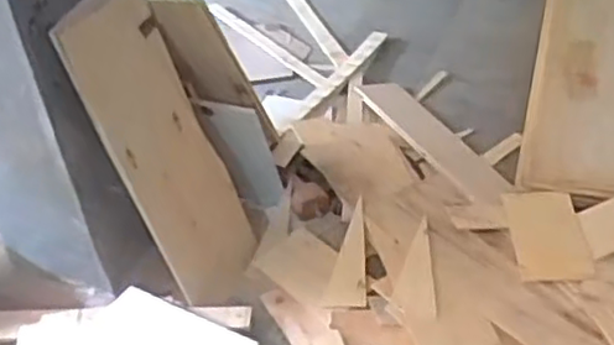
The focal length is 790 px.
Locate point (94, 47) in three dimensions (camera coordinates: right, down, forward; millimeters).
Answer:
(-399, -235, 1565)

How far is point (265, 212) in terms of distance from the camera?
201.5cm

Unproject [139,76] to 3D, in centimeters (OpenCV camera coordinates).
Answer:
(-33.2, -19.2, 164.0)

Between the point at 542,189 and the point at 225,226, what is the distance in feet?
2.60

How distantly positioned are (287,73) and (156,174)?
1018 mm

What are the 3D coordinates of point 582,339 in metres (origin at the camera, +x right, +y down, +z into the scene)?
(0.554, 0.337, 1.545)

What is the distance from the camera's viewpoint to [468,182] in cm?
202.7

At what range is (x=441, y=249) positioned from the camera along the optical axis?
5.787 ft

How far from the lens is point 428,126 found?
7.374 feet

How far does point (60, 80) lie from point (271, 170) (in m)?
0.60

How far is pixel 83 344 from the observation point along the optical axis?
1.73m

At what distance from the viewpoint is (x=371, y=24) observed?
2.67 metres

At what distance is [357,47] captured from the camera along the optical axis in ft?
8.61

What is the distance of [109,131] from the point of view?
1.61 meters

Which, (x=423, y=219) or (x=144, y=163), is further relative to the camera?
(x=423, y=219)

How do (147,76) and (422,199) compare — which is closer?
(147,76)

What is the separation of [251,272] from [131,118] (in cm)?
46.3

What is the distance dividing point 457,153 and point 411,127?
15.8 cm

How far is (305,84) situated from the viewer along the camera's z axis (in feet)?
8.38

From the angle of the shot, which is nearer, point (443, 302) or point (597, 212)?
point (443, 302)

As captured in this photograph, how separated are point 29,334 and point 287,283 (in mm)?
565
